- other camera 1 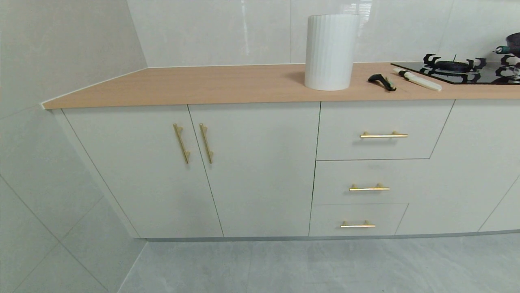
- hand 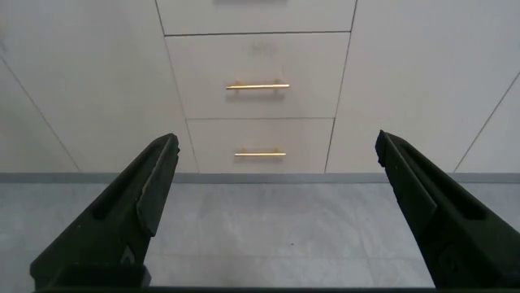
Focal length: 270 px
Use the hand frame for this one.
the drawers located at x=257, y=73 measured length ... 40.8 cm
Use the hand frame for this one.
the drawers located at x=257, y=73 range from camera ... 65.2 cm
